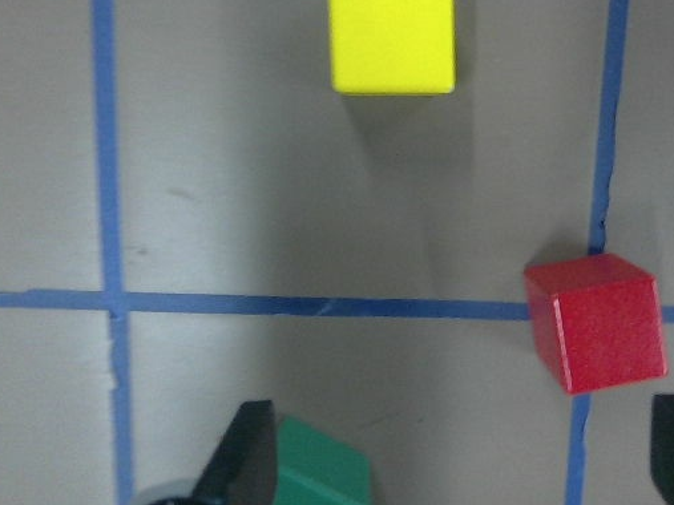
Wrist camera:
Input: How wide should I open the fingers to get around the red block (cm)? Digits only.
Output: 6.3
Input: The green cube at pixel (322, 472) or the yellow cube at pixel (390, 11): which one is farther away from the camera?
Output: green cube
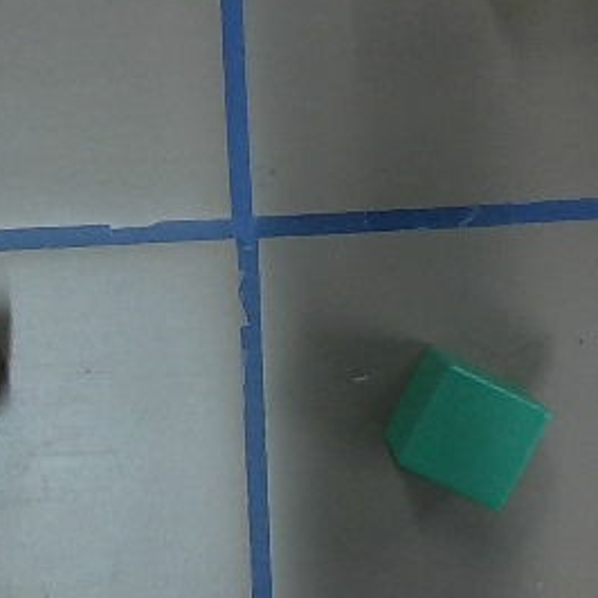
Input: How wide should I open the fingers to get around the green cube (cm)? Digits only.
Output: 6.0
